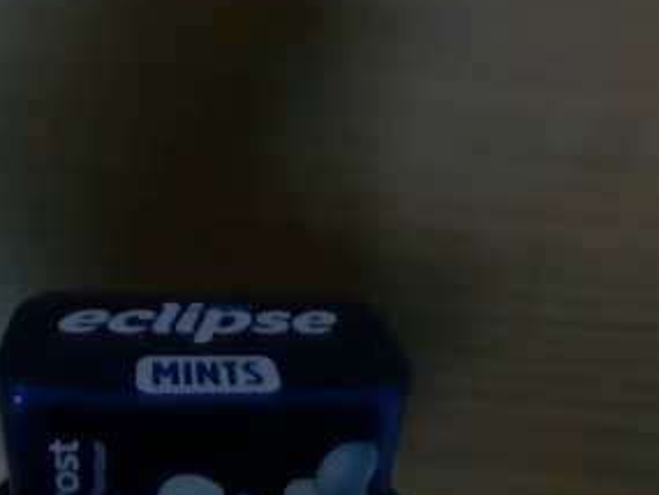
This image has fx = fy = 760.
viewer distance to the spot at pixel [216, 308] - 6.9 centimeters
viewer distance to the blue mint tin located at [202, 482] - 6.2 centimeters
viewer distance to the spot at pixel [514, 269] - 11.1 centimeters
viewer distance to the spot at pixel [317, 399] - 6.2 centimeters
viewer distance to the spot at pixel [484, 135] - 10.2 centimeters
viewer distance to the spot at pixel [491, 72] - 9.8 centimeters
